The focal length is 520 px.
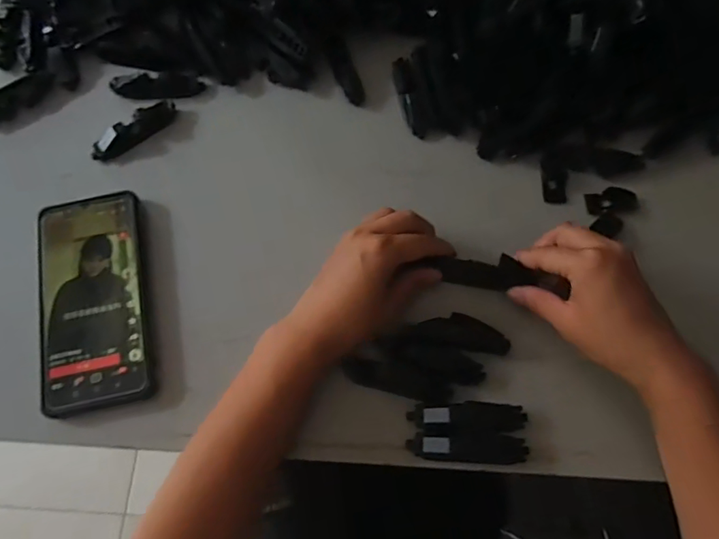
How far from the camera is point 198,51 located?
47.7cm

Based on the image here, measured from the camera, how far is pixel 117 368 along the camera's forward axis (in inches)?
14.98

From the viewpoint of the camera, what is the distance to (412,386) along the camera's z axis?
0.381 metres

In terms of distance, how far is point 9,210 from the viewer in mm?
424

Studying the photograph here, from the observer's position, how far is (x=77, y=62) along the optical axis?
0.486 metres

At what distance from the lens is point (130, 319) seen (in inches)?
15.41

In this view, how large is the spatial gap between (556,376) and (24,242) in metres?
0.426

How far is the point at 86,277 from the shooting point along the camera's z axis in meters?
0.402

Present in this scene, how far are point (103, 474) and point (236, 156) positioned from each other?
0.983 m

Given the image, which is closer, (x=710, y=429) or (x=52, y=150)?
(x=710, y=429)

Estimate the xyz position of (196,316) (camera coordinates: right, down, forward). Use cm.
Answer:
(-12.8, 3.7, 40.9)

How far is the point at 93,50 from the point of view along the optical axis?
48.9cm

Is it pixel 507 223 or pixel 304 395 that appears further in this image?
pixel 507 223

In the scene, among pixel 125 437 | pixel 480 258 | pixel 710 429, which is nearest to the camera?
pixel 710 429

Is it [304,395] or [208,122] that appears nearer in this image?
[304,395]

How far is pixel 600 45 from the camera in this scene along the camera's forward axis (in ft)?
1.419

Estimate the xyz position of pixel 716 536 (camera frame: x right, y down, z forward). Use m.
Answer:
(0.213, 0.159, 0.311)

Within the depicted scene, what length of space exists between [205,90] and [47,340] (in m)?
0.252

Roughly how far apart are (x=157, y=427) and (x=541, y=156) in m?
0.372

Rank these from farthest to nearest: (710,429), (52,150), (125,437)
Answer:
1. (52,150)
2. (125,437)
3. (710,429)

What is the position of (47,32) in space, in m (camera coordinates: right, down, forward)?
(-0.288, -0.219, 0.480)

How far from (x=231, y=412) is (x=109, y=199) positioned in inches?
8.72

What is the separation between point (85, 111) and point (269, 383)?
12.80 inches
